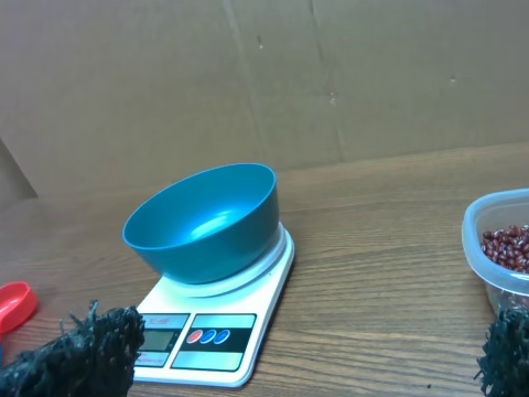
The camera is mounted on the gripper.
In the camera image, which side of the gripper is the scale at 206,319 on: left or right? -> Left
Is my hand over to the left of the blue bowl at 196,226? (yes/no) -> No
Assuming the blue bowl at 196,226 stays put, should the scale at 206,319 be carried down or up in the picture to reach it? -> Up
